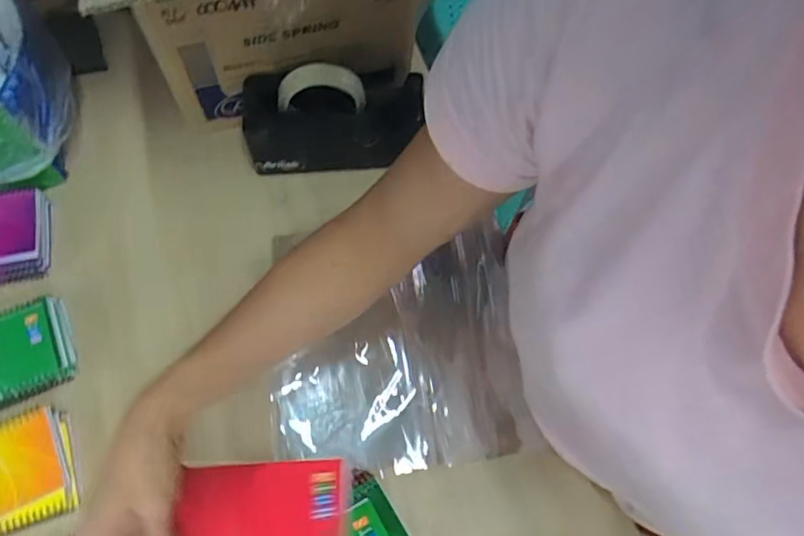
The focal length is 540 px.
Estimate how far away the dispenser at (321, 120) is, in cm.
58.7
